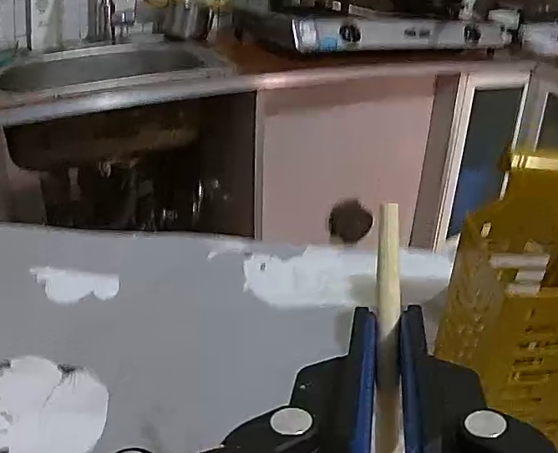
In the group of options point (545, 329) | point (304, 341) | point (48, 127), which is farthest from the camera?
point (48, 127)

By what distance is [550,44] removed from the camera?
1.386m

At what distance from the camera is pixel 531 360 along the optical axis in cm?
22.1

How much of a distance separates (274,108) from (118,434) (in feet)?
2.813

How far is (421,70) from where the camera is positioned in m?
1.144

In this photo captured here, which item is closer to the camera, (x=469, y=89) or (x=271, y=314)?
(x=271, y=314)

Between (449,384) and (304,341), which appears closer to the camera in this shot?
(449,384)

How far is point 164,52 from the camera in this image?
113.0 centimetres

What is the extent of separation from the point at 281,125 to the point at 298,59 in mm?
150

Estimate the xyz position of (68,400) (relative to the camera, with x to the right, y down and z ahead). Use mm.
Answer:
(-135, 107, 292)

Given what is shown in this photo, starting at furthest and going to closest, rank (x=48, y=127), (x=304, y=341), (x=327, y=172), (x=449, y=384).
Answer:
(x=327, y=172) > (x=48, y=127) > (x=304, y=341) > (x=449, y=384)

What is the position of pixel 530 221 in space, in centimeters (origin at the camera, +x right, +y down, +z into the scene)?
(13.9, -0.2, 26.3)

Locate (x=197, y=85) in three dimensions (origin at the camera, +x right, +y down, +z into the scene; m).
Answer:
(-0.153, -0.249, 0.904)

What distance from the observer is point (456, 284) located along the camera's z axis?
27.0cm

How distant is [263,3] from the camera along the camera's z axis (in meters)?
1.214

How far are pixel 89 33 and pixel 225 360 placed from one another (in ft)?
3.887

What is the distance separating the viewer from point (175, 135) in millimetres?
1037

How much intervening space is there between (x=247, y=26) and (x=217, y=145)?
0.323 metres

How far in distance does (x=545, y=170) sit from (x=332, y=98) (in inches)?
35.74

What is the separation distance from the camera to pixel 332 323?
0.364 metres

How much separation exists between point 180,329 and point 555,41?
1.570 metres

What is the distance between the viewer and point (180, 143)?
1.050 meters

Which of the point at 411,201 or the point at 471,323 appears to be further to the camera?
the point at 411,201
